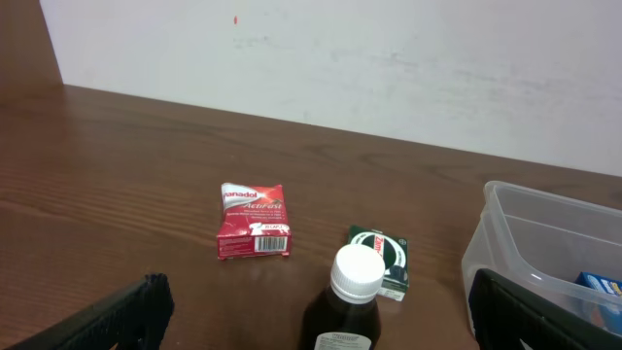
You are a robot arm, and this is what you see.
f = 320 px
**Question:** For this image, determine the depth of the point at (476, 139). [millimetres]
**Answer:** 588 millimetres

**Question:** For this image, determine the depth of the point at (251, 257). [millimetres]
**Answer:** 318 millimetres

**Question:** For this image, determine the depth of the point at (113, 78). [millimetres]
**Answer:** 605 millimetres

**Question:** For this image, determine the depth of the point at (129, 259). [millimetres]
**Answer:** 295 millimetres

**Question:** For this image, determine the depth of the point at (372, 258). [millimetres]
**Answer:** 185 millimetres

